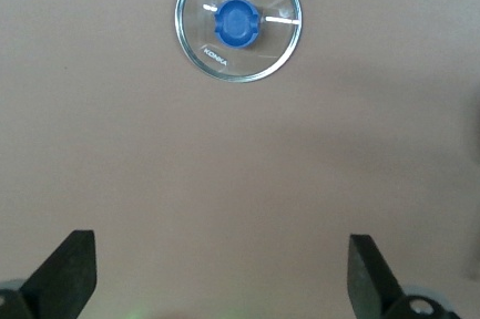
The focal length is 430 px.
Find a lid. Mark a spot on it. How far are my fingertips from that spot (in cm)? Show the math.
Where the fingertips would meet: at (222, 259), depth ≈ 16.4 cm
Lid: at (237, 13), depth ≈ 53.1 cm
Ahead = object depth - fingertip depth = 53.1 - 16.4 = 36.7 cm
Right of the fingertips ≈ -0.4 cm
Down from the fingertips ≈ -16.5 cm
Total distance = √(ahead² + right² + down²) = √(36.7² + (-0.4)² + (-16.5)²) = 40.2 cm
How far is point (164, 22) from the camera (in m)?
0.594
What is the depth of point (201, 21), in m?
0.591
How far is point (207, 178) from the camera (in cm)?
64.5
